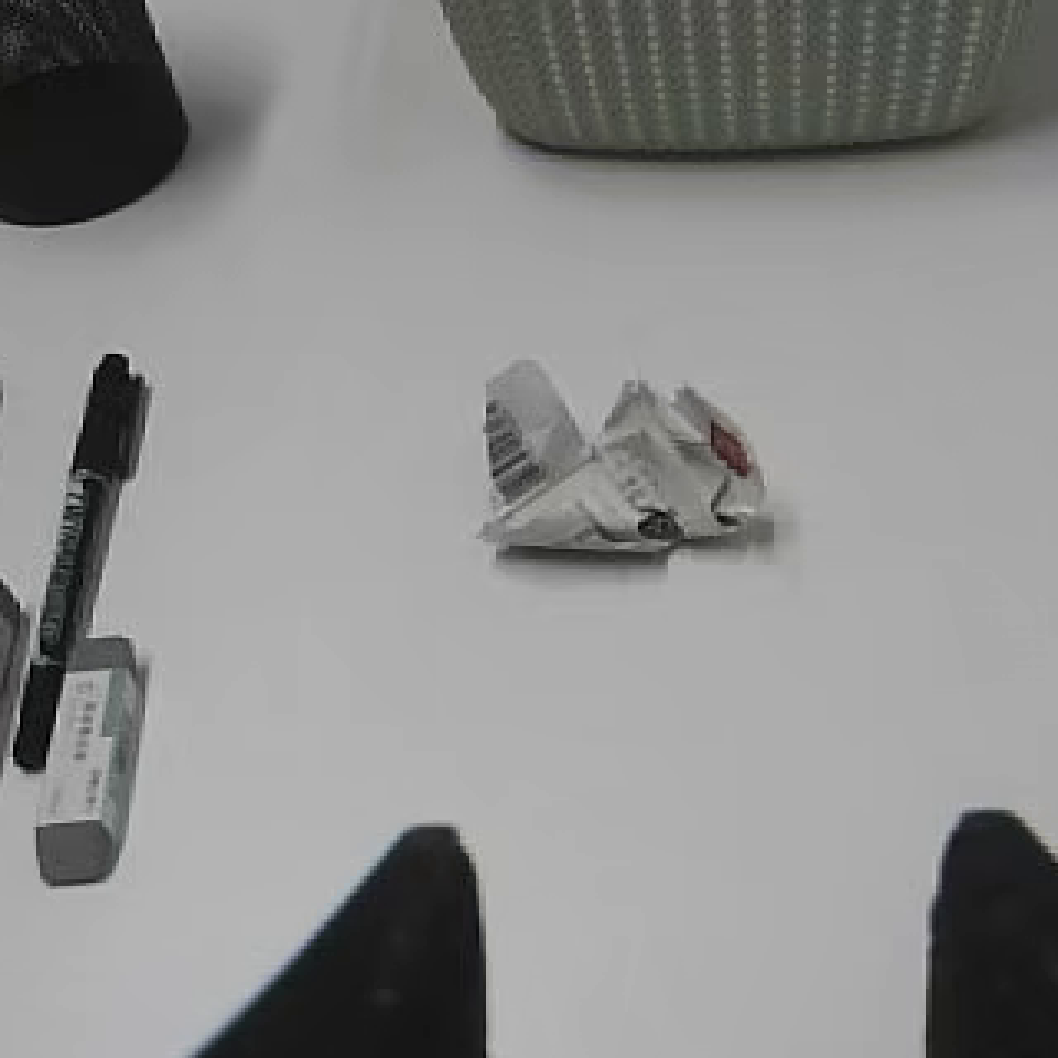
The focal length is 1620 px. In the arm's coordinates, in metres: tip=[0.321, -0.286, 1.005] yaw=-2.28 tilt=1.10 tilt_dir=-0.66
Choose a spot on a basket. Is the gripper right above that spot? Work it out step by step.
Basket: pixel (738, 14)
Where the gripper would land: below the picture
Gap right in the picture ≈ -0.001 m
Gap up in the picture ≈ 0.363 m
Picture right, in the arm's axes = (cos(yaw), sin(yaw)) = (cos(-2.28), sin(-2.28)) = (-0.651, -0.759)
Picture up, in the arm's axes = (-sin(yaw), cos(yaw)) = (0.759, -0.651)
Move = gap right × picture right + gap up × picture up = -0.001 × (-0.651, -0.759) + 0.363 × (0.759, -0.651) = (0.276, -0.236) m
New position = tip + move = (0.321, -0.286) + (0.276, -0.236) = (0.597, -0.522) m
Distance to move = √(0.276² + (-0.236)²) = 0.363 m
Lined up (within 0.02 m)? 0.363 ≥ 0.02, so no
